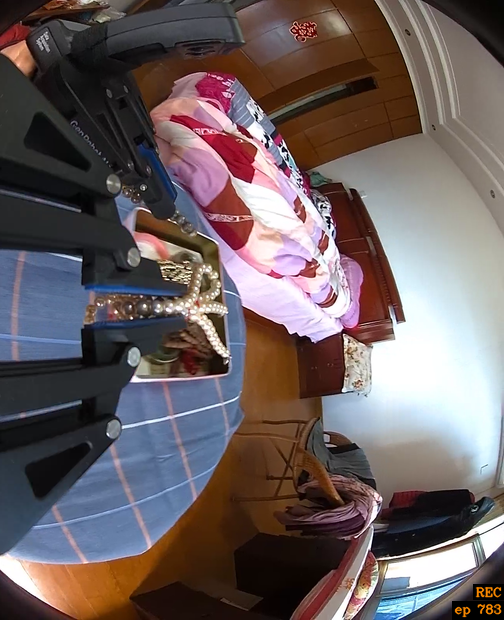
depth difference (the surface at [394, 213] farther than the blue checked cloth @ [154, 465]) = 2057 mm
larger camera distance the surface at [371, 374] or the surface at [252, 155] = the surface at [371, 374]
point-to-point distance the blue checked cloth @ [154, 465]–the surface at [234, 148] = 985 mm
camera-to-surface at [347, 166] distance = 2819 mm
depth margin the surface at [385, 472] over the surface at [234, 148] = 736 mm
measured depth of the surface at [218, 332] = 330 mm
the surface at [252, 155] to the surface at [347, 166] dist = 2866 mm
